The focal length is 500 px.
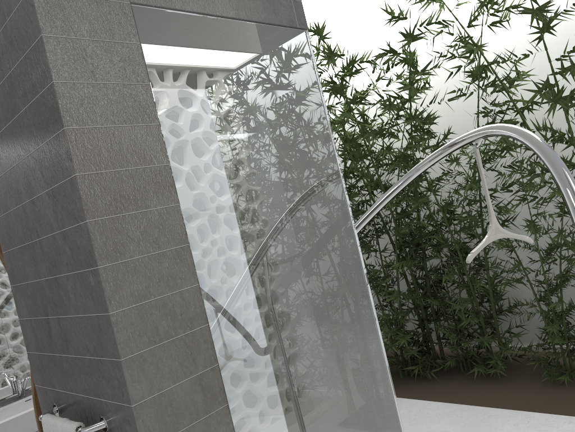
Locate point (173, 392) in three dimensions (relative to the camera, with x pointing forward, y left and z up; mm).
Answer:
(1489, 342, -528)

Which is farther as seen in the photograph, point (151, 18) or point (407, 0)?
point (407, 0)

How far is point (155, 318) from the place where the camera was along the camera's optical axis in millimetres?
1487

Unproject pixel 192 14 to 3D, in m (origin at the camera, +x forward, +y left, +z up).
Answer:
(1.79, 0.34, 0.72)

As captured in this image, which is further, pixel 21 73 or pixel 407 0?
pixel 407 0

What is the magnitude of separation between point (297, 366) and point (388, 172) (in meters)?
2.78

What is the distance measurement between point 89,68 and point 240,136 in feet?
1.89

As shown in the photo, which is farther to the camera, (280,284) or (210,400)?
(280,284)

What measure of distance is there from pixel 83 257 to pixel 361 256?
4.02 feet

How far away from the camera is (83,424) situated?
5.03ft

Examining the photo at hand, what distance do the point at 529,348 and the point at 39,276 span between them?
4.14 meters

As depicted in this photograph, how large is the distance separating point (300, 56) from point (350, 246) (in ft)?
2.82

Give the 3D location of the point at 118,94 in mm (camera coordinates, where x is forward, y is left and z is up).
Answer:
(1523, 518, 372)

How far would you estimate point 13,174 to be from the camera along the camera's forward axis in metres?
1.72

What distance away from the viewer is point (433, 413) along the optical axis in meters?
3.84

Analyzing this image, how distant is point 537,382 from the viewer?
405 centimetres

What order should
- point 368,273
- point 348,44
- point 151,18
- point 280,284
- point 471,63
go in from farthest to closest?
point 348,44 → point 368,273 → point 471,63 → point 280,284 → point 151,18

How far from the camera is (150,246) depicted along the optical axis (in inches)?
59.7

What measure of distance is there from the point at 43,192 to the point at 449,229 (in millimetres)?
3595

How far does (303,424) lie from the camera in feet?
6.02

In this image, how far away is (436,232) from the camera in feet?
15.9

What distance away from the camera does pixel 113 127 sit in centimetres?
149

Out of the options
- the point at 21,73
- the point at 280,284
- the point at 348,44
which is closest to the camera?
the point at 21,73
